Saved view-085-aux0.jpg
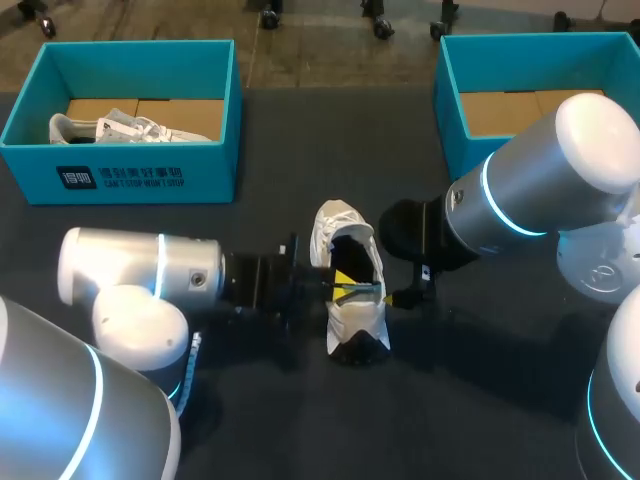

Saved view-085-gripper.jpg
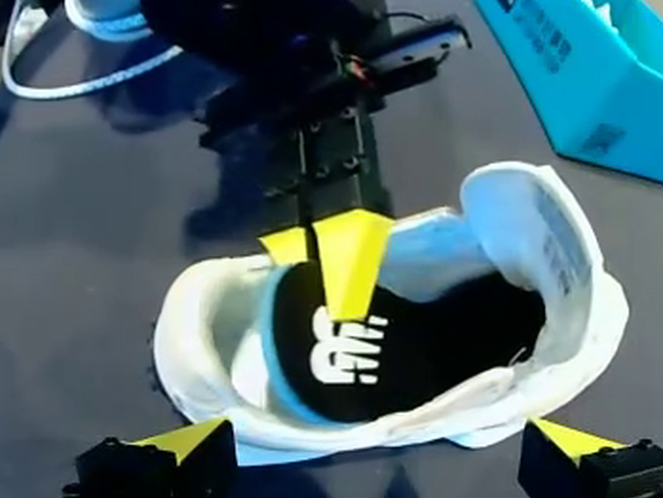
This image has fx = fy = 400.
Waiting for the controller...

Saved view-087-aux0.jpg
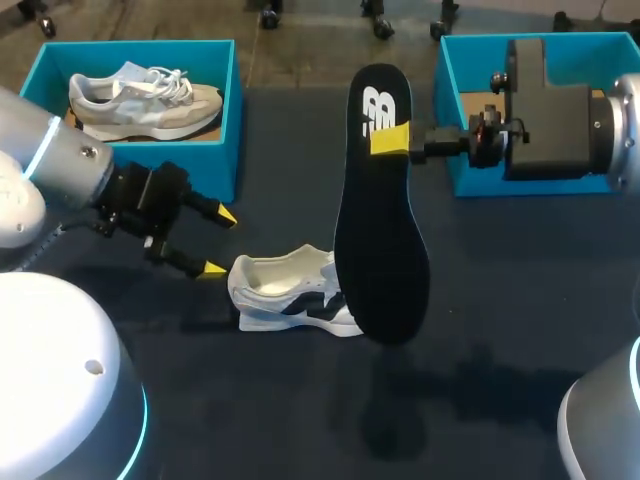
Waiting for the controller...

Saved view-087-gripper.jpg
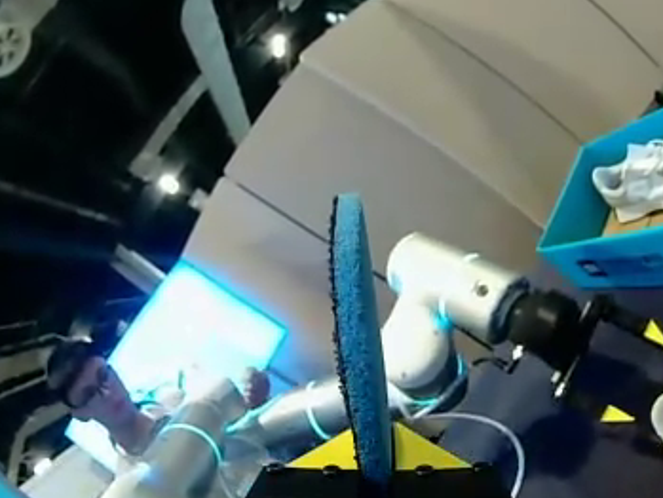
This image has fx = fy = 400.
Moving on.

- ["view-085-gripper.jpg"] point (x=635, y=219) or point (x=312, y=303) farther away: Point (x=635, y=219).
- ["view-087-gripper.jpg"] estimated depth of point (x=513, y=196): 1.855 metres.
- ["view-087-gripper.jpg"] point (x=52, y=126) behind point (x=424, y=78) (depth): 1.698 metres.
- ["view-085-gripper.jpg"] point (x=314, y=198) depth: 0.149 metres.
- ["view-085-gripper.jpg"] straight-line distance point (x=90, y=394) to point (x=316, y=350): 0.167 metres.
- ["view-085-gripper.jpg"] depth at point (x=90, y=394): 0.201 metres.
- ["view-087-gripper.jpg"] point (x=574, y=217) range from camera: 0.737 metres.
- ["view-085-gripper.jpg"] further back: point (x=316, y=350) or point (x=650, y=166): Point (x=650, y=166).
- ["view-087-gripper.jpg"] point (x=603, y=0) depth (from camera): 1.658 metres.
